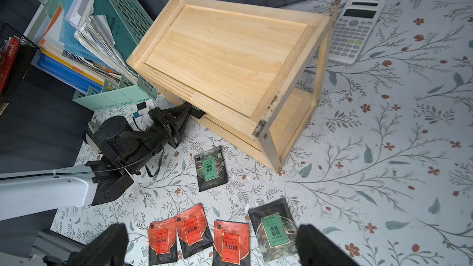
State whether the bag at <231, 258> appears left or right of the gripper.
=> Right
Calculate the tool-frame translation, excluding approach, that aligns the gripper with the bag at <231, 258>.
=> Right by 3.4 cm and down by 29.8 cm
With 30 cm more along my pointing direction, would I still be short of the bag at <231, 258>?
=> No
